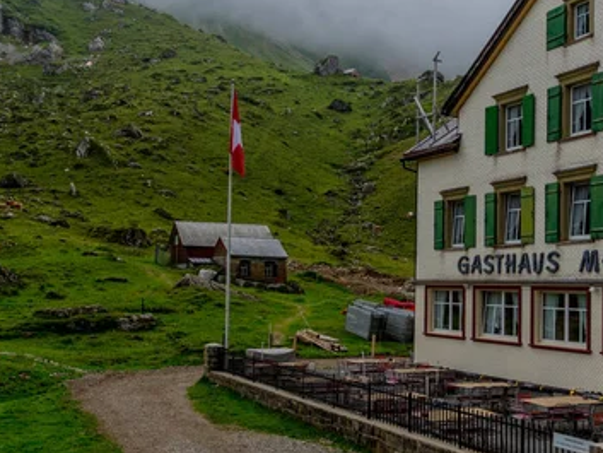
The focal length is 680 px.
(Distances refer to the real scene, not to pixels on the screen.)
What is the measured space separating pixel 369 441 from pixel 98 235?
6159 cm

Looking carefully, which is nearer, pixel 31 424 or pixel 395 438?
pixel 395 438

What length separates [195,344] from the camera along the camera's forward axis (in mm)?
38718

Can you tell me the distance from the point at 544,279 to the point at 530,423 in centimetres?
636

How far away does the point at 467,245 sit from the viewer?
98.3 feet

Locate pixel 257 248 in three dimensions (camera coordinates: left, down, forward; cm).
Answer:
(432, 219, 6597)

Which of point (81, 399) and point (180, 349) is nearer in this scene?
point (81, 399)

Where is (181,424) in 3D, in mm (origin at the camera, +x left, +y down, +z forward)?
(3973, 6587, 22241)

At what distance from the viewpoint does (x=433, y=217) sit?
106 ft

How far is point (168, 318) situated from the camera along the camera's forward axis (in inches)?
1756

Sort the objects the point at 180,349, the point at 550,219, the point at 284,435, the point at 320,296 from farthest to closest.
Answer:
the point at 320,296
the point at 180,349
the point at 550,219
the point at 284,435

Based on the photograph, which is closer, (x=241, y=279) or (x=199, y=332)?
(x=199, y=332)

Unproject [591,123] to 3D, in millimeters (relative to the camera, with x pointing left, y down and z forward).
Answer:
(-10143, -3553, 24727)

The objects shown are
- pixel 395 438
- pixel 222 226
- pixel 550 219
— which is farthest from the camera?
pixel 222 226

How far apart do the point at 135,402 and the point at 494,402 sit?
1345 centimetres

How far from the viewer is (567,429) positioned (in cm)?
2131

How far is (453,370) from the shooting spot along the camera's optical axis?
30174 millimetres

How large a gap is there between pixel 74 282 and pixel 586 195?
40.4 meters

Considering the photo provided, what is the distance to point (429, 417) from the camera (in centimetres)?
1897

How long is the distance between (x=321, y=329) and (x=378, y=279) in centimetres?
2600

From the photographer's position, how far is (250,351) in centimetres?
3214

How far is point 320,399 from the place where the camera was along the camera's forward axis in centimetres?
2340

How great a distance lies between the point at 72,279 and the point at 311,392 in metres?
35.9
